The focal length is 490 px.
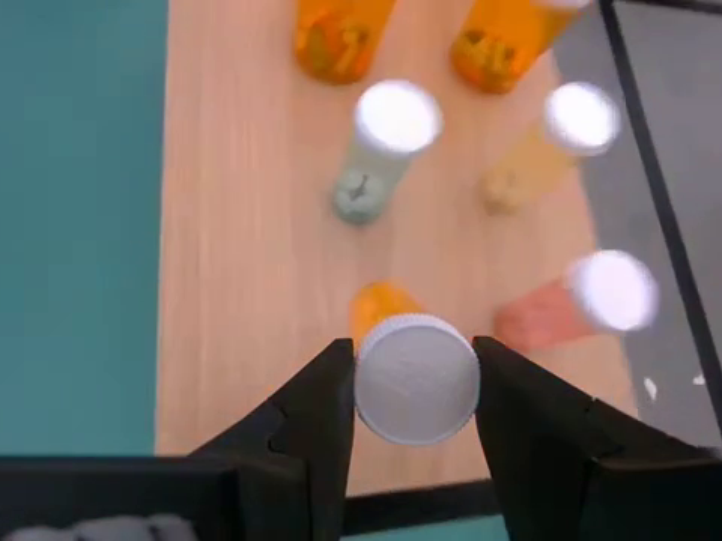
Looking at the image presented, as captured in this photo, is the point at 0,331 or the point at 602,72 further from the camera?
the point at 602,72

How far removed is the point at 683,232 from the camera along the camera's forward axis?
1429 millimetres

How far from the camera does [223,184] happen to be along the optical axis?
201 millimetres

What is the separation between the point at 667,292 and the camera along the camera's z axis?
1325 millimetres

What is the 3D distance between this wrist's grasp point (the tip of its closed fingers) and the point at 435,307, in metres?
0.10

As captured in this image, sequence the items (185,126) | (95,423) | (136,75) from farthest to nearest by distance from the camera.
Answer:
(136,75) → (95,423) → (185,126)

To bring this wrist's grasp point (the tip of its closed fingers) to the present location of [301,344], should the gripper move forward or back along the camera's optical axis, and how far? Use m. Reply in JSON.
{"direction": "forward", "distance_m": 0.079}

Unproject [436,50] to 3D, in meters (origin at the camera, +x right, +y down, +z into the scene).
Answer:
(0.039, -0.113, 0.248)

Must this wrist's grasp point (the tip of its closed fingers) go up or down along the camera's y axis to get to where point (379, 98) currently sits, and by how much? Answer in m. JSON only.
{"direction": "up", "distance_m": 0.074}

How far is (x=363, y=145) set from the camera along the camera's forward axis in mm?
157

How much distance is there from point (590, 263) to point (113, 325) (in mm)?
280

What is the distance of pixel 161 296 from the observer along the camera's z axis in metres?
0.18

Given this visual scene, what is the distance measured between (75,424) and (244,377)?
17.4 centimetres

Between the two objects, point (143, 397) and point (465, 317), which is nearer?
point (465, 317)

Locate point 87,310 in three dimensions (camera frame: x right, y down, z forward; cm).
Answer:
(-17.4, 2.5, 30.7)

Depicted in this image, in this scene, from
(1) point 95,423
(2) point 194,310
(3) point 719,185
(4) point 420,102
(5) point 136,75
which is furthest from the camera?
(3) point 719,185

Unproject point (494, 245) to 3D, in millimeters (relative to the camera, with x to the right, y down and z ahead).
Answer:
(61, -11, 220)

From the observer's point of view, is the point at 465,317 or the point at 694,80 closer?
the point at 465,317

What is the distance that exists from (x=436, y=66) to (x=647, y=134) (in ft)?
5.18

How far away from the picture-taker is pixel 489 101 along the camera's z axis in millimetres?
246

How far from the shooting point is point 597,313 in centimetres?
15.2

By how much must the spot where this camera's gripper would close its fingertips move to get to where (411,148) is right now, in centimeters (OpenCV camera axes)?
(0.4, -5.7, 4.1)

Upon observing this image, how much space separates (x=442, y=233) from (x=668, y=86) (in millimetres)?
1828

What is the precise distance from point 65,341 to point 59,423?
48mm

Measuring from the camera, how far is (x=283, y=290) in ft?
0.63

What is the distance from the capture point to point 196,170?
20.0 centimetres
